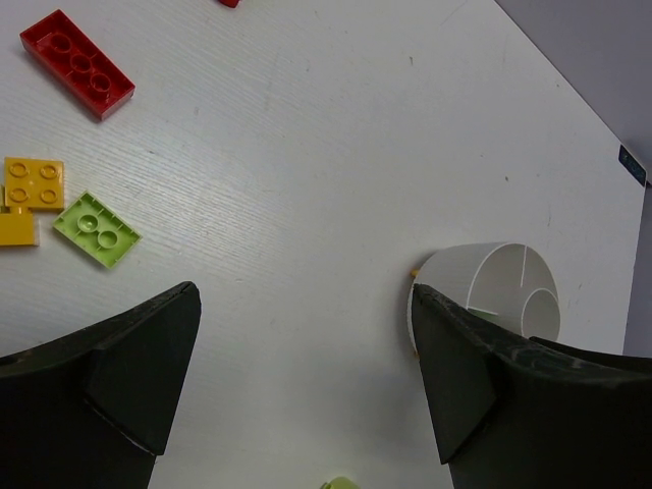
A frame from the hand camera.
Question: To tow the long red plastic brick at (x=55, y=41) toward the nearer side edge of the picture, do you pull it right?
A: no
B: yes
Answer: A

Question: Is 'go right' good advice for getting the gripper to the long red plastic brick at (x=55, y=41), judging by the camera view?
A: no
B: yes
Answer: A

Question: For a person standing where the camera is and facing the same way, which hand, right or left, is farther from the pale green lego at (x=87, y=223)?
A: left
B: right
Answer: B

